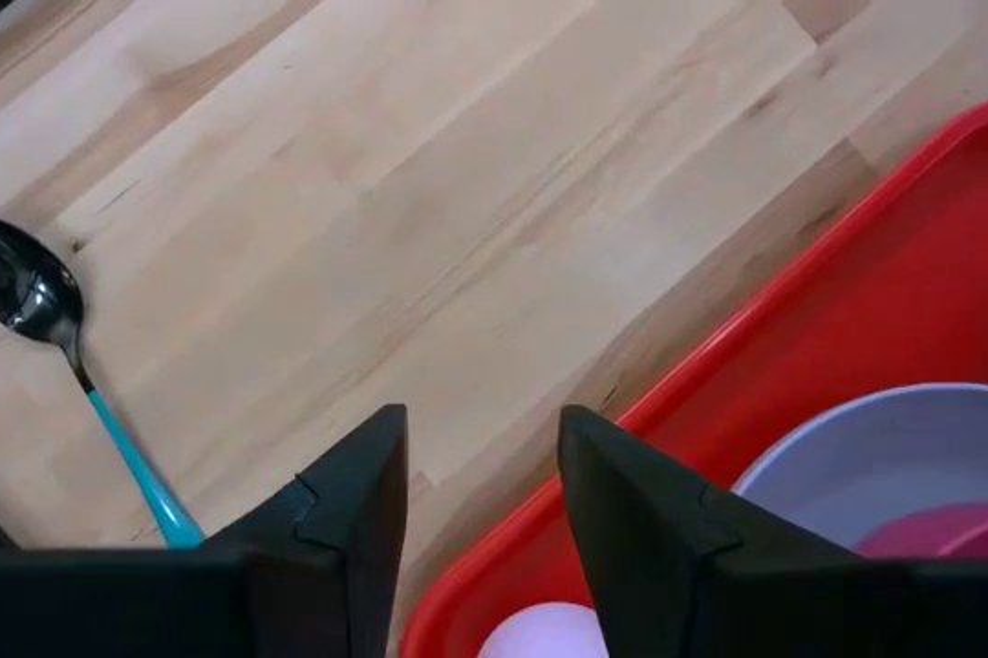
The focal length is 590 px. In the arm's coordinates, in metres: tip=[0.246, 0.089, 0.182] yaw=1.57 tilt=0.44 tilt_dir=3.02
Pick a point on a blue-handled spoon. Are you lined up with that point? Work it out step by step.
Blue-handled spoon: pixel (21, 280)
Going straight down, the gripper lands at: (438, 406)
Gap right in the image ~ -0.192 m
Gap up in the image ~ 0.059 m
Image right, in the arm's axes = (cos(yaw), sin(yaw)) = (cos(1.57), sin(1.57)) = (0.001, 1.000)
Image up, in the arm's axes = (-sin(yaw), cos(yaw)) = (-1.000, 0.001)
Move = gap right * image right + gap up * image up = -0.192 * (0.001, 1.000) + 0.059 * (-1.000, 0.001) = (-0.059, -0.192) m
Goal = tip + move = (0.246, 0.089) + (-0.059, -0.192) = (0.187, -0.103) m
Distance to move = sqrt((-0.059)**2 + (-0.192)**2) = 0.201 m
Lined up (within 0.02 m)? 0.201 >= 0.02, so no
